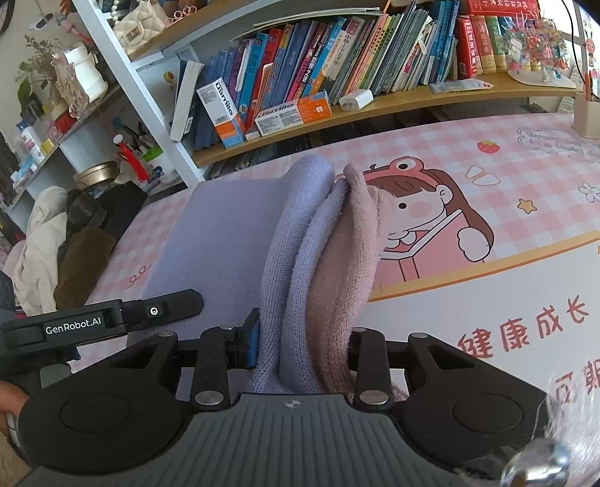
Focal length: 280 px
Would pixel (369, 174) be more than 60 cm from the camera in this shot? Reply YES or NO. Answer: NO
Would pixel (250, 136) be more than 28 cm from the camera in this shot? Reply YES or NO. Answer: YES
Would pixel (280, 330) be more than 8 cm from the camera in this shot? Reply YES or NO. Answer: YES
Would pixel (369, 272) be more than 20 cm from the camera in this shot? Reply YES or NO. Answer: NO
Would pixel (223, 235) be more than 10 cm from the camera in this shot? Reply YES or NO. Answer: YES
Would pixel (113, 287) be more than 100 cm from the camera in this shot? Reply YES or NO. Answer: NO
